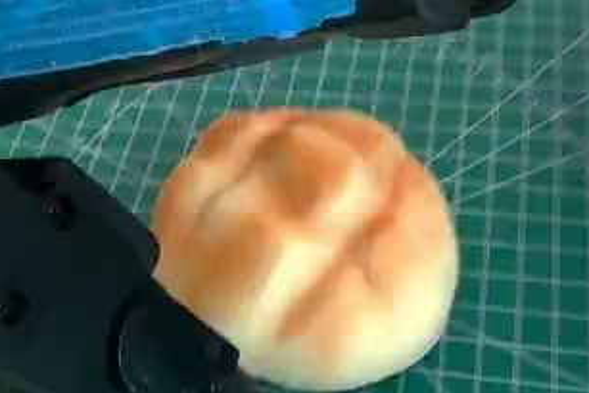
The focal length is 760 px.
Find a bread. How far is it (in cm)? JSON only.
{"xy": [306, 232], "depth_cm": 16.3}
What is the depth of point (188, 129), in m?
0.245
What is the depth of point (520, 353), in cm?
19.6
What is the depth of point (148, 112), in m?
0.250
